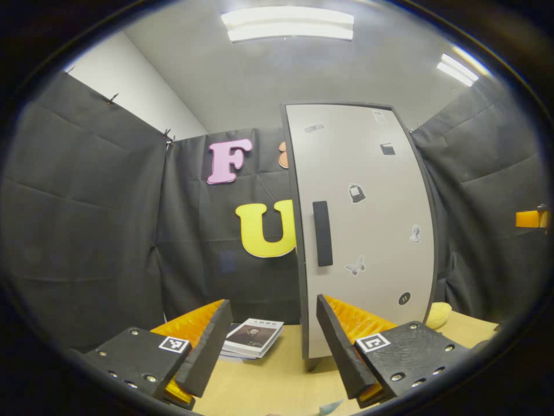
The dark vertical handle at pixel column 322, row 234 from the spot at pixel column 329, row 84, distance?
95.6 inches
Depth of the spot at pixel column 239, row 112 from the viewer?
92.7 inches
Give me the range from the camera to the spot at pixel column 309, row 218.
16.4 inches
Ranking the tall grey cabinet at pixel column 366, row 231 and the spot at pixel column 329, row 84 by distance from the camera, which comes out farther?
the spot at pixel column 329, row 84
